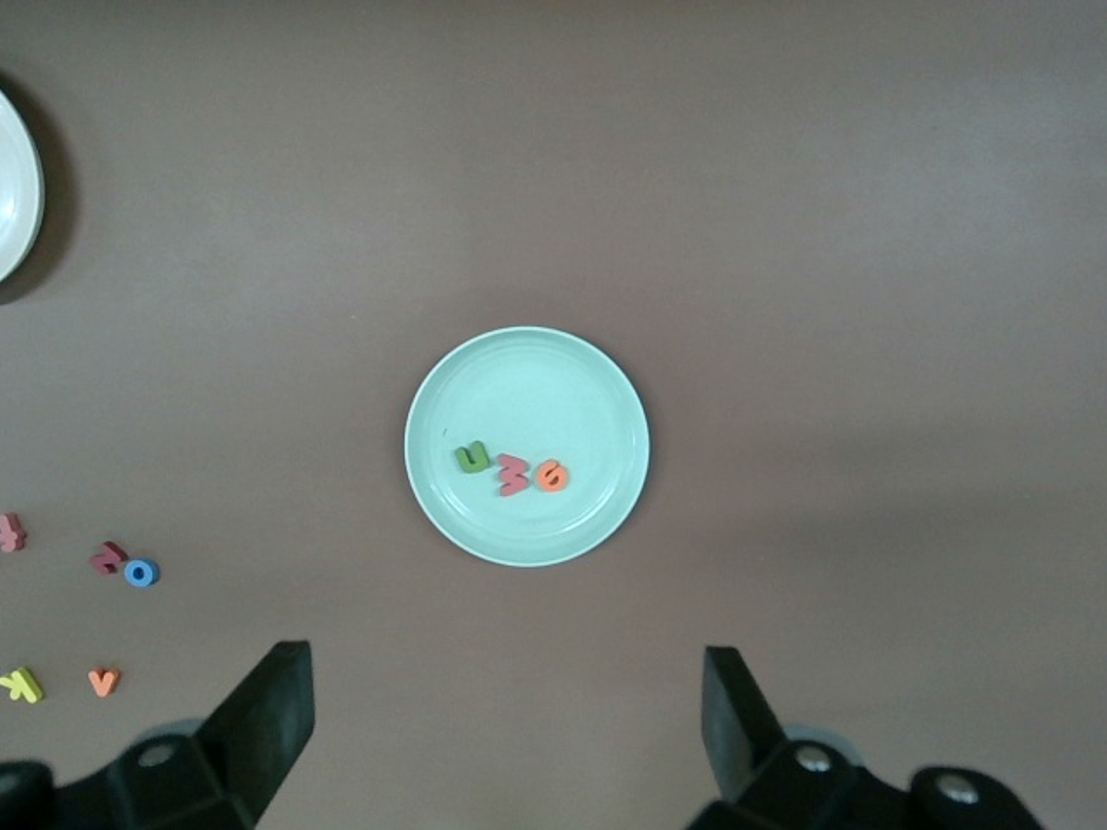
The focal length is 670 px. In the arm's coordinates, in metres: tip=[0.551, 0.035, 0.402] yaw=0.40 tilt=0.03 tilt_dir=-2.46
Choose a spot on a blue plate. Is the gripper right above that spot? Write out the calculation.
Blue plate: pixel (531, 393)
Spot straight below the gripper: (554, 429)
Offset right in the image ~ -0.019 m
Offset up in the image ~ 0.031 m
Image right, in the arm's axes = (cos(yaw), sin(yaw)) = (cos(0.40), sin(0.40)) = (0.921, 0.389)
Image up, in the arm's axes = (-sin(yaw), cos(yaw)) = (-0.389, 0.921)
Move = offset right * image right + offset up * image up = -0.019 * (0.921, 0.389) + 0.031 * (-0.389, 0.921) = (-0.030, 0.021) m
New position = tip + move = (0.551, 0.035) + (-0.030, 0.021) = (0.521, 0.056) m
Length of the move = sqrt((-0.030)**2 + 0.021**2) = 0.037 m
Lined up (within 0.02 m)? 0.037 >= 0.02, so no
